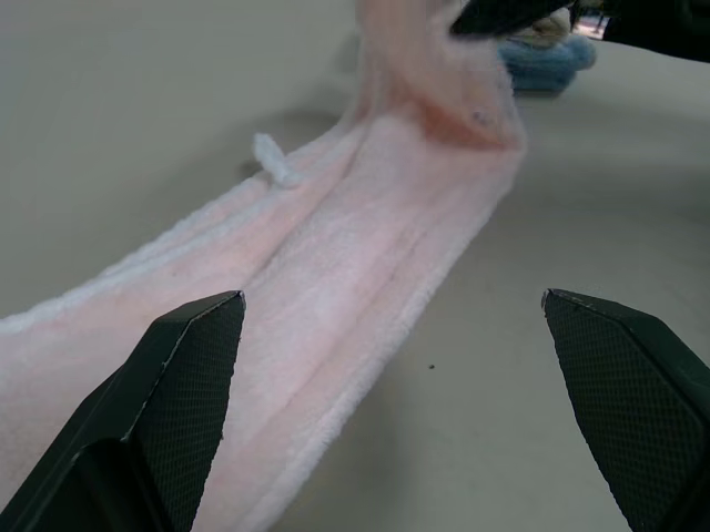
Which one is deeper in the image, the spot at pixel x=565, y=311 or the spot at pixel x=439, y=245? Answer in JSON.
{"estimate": "spot at pixel x=439, y=245"}
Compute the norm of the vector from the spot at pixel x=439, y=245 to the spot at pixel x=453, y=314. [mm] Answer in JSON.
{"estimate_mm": 38}
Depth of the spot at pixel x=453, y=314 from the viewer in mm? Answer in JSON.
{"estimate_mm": 178}
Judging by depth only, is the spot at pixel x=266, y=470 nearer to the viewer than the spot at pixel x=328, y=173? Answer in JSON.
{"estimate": true}
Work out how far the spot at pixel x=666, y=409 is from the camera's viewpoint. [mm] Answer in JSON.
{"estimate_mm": 63}
